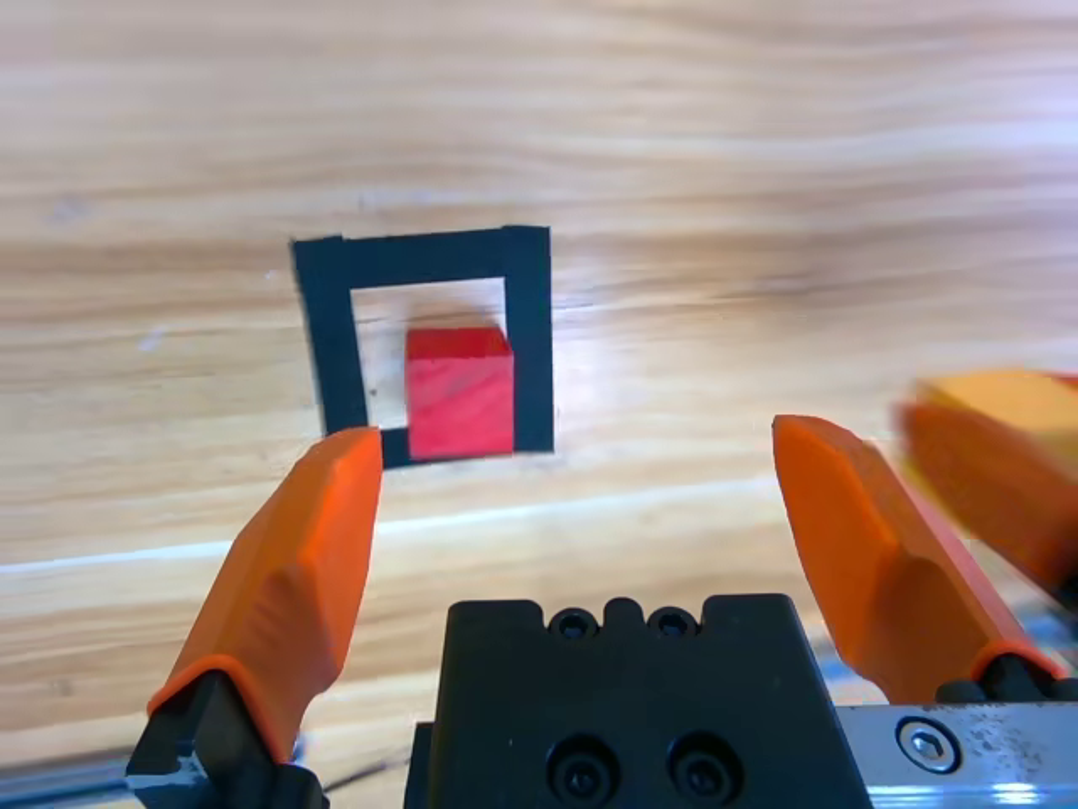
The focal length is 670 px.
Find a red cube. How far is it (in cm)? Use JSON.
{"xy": [458, 371], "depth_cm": 24.3}
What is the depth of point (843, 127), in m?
0.275
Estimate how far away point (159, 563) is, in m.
0.297
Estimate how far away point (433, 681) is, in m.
0.348
